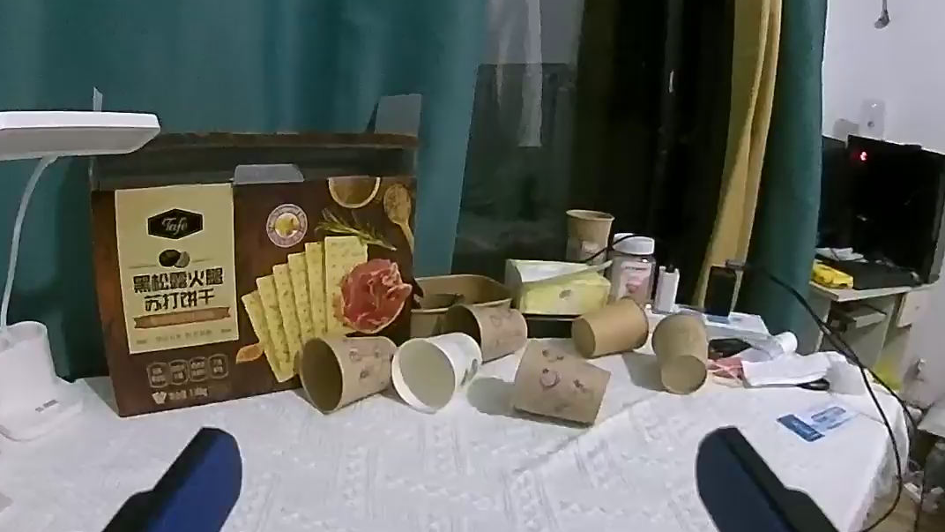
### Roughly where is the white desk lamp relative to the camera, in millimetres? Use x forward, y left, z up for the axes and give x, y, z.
[378, 422, -118]

